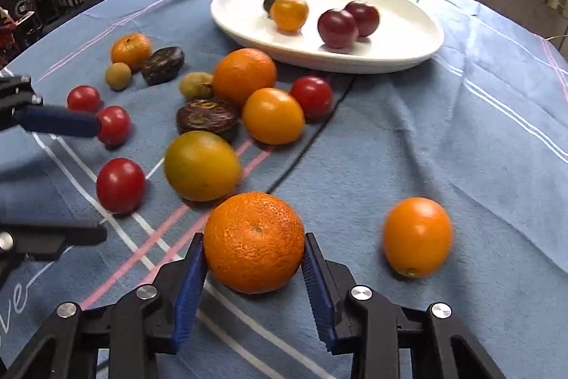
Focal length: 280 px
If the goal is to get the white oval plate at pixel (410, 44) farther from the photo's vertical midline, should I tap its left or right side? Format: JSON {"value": "left"}
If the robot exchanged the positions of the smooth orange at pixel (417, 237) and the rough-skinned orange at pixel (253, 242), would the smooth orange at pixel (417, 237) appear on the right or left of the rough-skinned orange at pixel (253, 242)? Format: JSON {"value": "left"}
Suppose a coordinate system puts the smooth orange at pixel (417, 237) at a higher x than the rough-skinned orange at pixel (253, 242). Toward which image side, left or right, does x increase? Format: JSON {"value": "right"}
